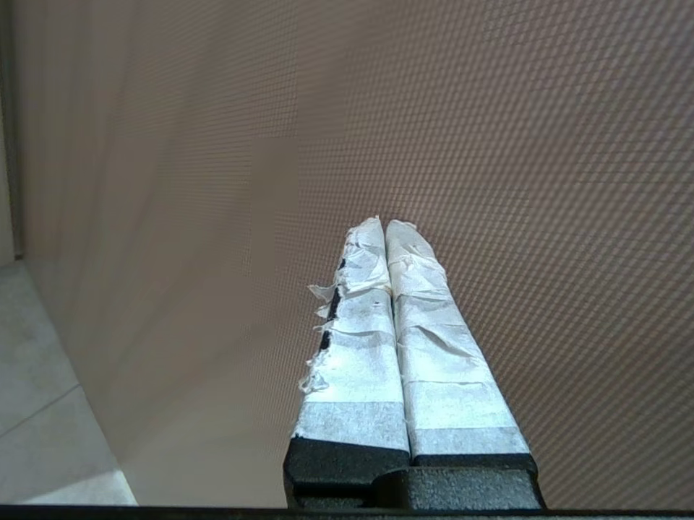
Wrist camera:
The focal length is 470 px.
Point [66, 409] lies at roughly 0.687 meters from the camera.
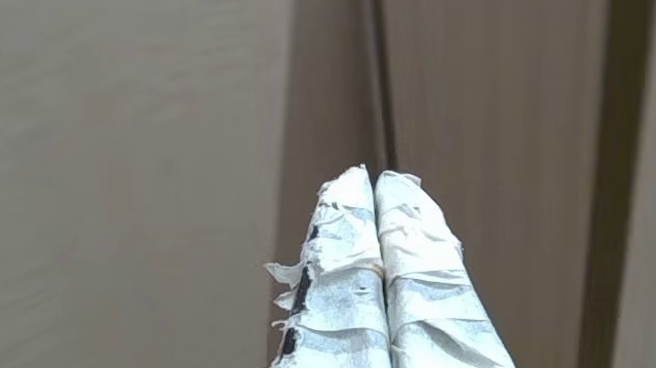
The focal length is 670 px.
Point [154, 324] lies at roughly 0.648 meters from the camera.
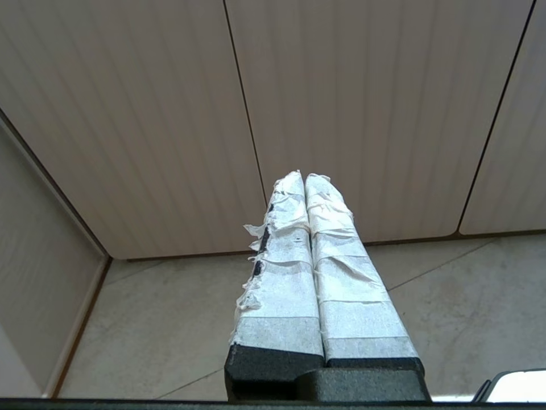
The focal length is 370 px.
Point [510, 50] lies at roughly 0.541 meters from the camera.
